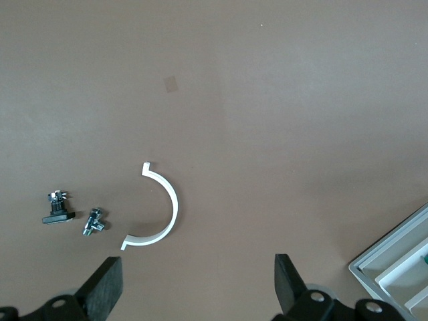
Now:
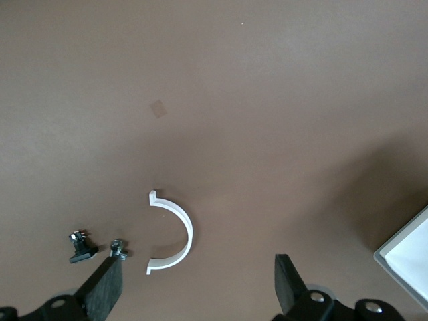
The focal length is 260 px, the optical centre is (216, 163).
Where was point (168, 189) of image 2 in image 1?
[163, 164]
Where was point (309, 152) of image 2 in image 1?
[301, 152]
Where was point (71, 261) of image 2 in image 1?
[44, 221]
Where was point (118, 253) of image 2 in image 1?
[95, 222]
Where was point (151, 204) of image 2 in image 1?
[143, 174]
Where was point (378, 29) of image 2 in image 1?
[375, 55]
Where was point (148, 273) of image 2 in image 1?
[122, 249]
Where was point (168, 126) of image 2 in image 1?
[176, 102]
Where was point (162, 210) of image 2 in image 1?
[152, 184]
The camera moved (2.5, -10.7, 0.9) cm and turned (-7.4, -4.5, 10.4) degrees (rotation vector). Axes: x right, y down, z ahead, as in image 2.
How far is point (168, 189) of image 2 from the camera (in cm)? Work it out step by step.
Same point in image 1: (163, 164)
Lens distortion: small
Without the rotation = (163, 164) rotated by (7.4, 4.5, -10.4) degrees = (182, 138)
Shift in y = 138 - 189 = -51 px
Pixels from centre = 138 - 163 = -25 px
Depth = (focal length · move down - pixels from centre · move ahead) / shift = (260 · (-10.7) - (-25) · 0.9) / (-51) = (-2782 - (-22.5)) / (-51) = -2759.5 / (-51) = 54.1 cm
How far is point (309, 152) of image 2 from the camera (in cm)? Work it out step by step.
Same point in image 1: (301, 152)
Lens distortion: small
Without the rotation = (301, 152) rotated by (7.4, 4.5, -10.4) degrees = (319, 99)
Shift in y = 99 - 152 = -53 px
Pixels from centre = 99 - 163 = -64 px
Depth = (focal length · move down - pixels from centre · move ahead) / shift = (260 · (-10.7) - (-64) · 0.9) / (-53) = (-2782 - (-57.6)) / (-53) = -2724.4 / (-53) = 51.4 cm
